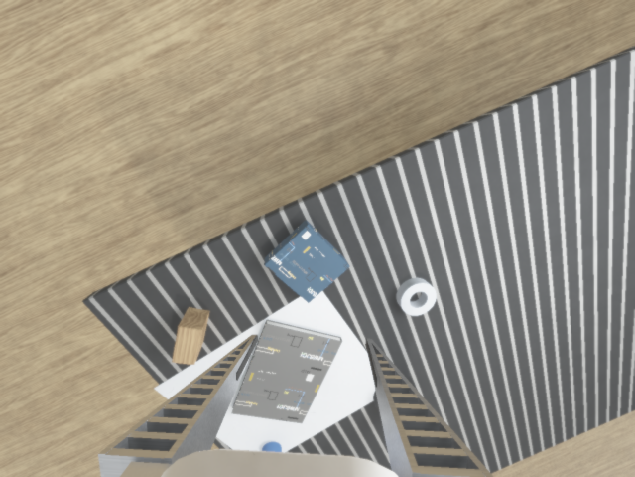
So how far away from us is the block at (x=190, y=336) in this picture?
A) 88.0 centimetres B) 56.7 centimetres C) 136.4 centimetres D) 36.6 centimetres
D) 36.6 centimetres
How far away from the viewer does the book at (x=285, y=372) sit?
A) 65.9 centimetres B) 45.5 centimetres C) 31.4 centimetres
B) 45.5 centimetres
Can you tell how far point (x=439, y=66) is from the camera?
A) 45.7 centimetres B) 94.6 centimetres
B) 94.6 centimetres
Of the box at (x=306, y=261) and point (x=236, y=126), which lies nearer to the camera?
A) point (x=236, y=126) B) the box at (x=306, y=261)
B) the box at (x=306, y=261)
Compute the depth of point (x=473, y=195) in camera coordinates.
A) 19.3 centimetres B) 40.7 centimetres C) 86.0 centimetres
B) 40.7 centimetres
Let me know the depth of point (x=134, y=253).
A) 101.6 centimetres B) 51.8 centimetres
A) 101.6 centimetres
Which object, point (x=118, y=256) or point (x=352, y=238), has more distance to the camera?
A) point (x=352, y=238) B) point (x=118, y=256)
B) point (x=118, y=256)
